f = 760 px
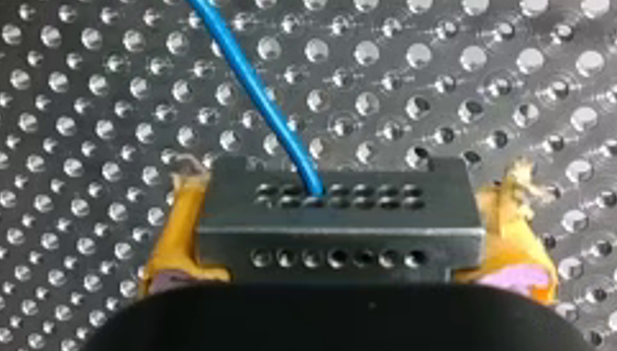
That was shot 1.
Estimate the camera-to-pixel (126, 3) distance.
315 mm
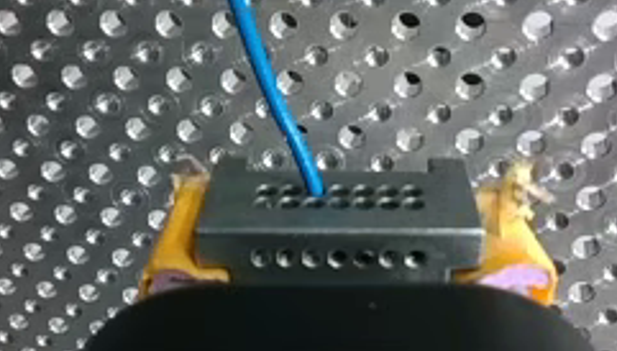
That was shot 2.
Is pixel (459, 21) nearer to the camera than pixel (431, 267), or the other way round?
Pixel (431, 267)
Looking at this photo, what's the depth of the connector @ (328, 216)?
116 mm
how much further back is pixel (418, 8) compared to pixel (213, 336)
159 mm
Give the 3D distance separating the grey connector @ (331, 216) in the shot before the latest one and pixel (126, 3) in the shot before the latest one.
226 mm
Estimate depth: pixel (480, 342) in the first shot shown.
76 mm
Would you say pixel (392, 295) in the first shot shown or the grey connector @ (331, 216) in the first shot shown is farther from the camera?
The grey connector @ (331, 216) in the first shot shown
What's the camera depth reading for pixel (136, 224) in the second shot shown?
310 mm
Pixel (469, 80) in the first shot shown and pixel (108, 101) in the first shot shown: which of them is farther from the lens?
Pixel (108, 101) in the first shot shown
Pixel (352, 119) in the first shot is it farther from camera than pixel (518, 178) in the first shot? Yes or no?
Yes
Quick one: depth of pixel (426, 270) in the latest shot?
115 mm
